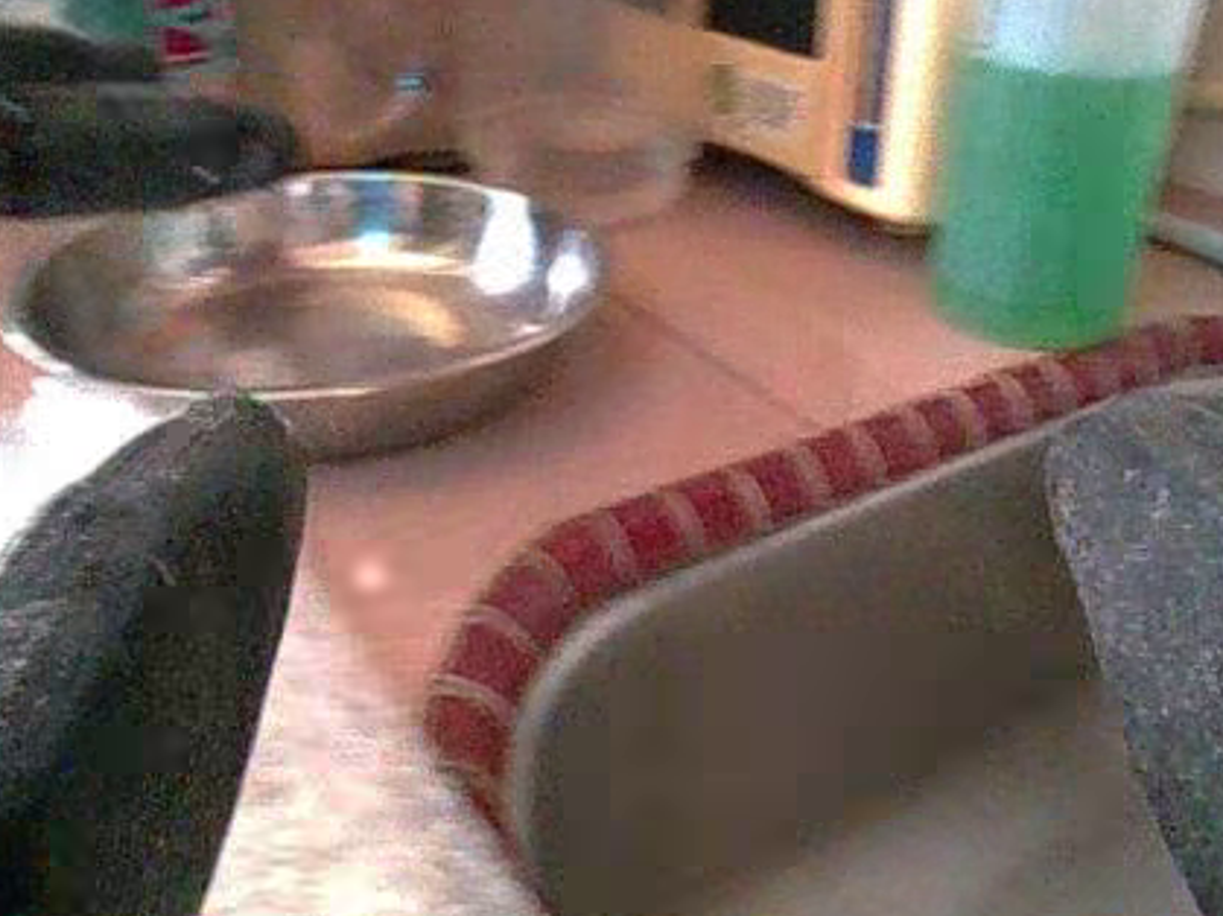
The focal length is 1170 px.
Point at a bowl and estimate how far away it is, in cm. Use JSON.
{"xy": [305, 299], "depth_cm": 37.4}
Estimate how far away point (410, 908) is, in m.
0.154
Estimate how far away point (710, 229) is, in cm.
43.5
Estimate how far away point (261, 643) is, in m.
0.086
